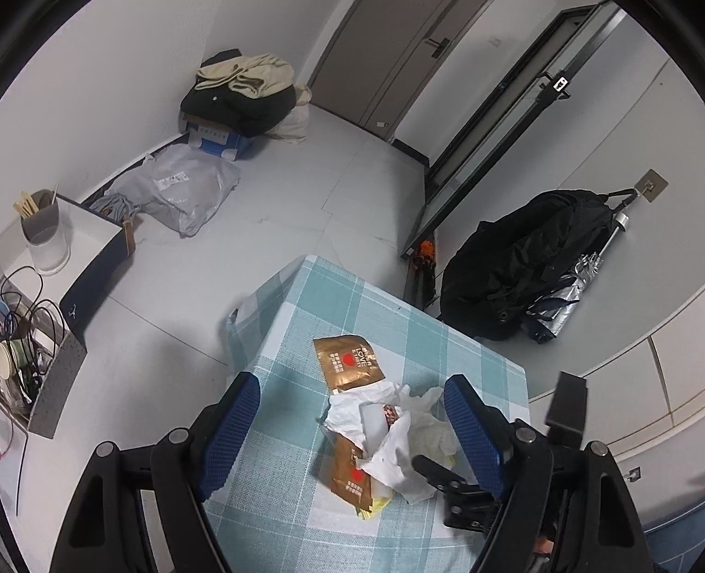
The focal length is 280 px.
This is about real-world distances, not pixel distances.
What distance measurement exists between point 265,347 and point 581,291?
1.852ft

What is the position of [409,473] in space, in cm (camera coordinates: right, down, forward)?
(5.6, 17.9, 22.7)

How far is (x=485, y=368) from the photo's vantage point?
1.298ft

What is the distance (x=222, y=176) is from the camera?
2.801 ft

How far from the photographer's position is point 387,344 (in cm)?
33.6

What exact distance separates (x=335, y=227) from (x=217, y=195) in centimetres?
49.0

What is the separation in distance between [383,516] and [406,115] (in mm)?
2456

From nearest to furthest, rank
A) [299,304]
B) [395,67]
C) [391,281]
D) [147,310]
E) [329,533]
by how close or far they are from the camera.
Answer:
[329,533] → [299,304] → [147,310] → [391,281] → [395,67]

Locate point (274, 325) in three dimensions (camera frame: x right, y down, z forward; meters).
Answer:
(-0.079, 0.039, 0.280)

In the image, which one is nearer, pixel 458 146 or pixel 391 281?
pixel 391 281

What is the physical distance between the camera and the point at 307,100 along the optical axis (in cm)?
128.8

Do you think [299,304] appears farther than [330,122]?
No

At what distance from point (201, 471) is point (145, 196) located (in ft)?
2.844

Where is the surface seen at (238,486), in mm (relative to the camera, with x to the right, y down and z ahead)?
(-92, 159, 173)

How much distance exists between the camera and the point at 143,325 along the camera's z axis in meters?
0.563

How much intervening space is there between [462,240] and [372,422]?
94.7 cm

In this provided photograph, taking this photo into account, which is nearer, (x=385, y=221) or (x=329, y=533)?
(x=329, y=533)

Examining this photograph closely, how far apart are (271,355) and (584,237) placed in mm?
563

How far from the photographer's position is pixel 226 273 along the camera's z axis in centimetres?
77.2

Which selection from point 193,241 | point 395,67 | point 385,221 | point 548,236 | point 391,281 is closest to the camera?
point 548,236

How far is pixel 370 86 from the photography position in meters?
1.879

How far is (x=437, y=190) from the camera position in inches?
62.22

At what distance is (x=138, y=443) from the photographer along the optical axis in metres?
0.411
